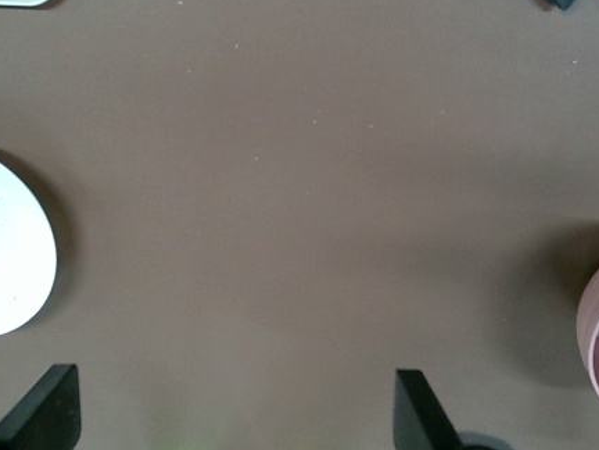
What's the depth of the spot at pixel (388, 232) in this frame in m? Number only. 0.561
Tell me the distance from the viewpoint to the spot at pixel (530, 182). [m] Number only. 0.538
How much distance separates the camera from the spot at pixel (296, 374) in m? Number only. 0.629
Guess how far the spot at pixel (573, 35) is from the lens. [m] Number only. 0.485
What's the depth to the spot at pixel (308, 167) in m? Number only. 0.536
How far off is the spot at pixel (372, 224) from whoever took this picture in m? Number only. 0.557
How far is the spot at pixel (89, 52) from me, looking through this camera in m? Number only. 0.496
